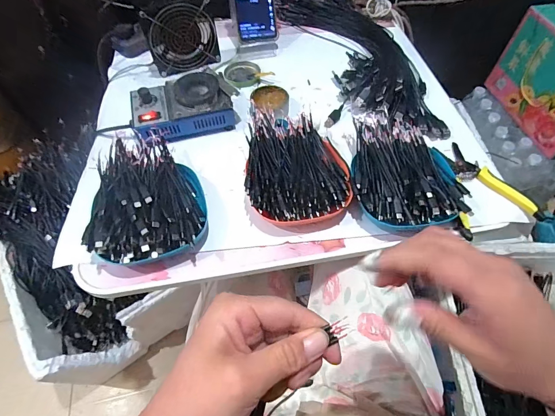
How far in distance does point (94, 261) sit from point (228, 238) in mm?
164

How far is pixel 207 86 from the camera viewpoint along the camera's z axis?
0.512 meters

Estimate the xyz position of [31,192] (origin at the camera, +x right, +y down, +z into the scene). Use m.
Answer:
(-0.552, -0.036, 0.768)

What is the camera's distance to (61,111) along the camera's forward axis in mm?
788

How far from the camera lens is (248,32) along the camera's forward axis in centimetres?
62.9

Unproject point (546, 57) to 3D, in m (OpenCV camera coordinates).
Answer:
(0.665, -0.372, 0.772)

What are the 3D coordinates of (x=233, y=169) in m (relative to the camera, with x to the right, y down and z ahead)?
(-0.064, -0.057, 0.492)

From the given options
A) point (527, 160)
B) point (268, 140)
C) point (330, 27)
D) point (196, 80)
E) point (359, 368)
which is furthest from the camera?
point (527, 160)

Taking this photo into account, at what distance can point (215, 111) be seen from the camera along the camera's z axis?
51.4cm

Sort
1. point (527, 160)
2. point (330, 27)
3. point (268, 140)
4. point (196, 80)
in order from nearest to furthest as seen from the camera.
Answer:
point (268, 140) < point (196, 80) < point (330, 27) < point (527, 160)

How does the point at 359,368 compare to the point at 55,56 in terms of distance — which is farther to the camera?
the point at 55,56

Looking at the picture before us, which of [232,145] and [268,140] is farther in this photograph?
[232,145]

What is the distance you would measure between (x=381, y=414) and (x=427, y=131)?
401 mm

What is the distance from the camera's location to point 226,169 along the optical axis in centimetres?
49.3

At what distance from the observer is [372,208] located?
40.3 cm

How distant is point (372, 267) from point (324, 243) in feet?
0.712

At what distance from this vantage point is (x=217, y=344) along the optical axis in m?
0.188

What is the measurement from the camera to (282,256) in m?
0.414

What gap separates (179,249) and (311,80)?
39.2 cm

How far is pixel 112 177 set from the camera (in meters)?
0.425

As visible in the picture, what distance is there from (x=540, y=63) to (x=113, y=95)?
0.986 meters

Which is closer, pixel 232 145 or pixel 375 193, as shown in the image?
pixel 375 193

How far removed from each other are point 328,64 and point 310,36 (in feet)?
0.327
